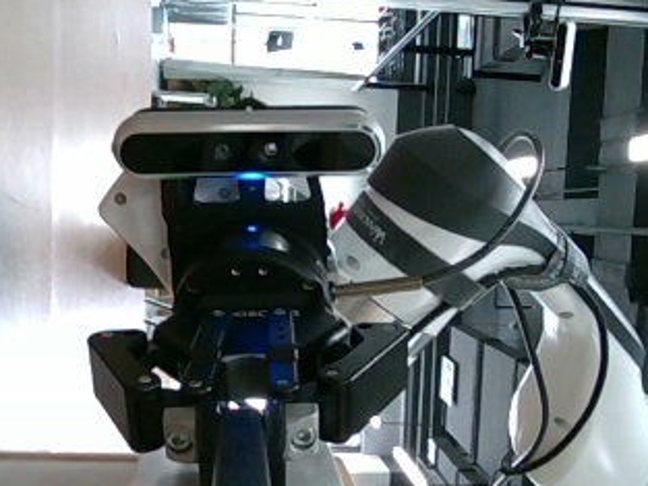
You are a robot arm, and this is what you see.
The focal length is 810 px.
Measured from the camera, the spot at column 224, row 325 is 27.3 cm away.
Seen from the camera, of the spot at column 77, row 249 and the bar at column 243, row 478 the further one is the spot at column 77, row 249.
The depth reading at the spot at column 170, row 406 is 25.4 cm.
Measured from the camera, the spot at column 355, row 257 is 50.1 cm away.
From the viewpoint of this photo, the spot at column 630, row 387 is 55.3 cm away.
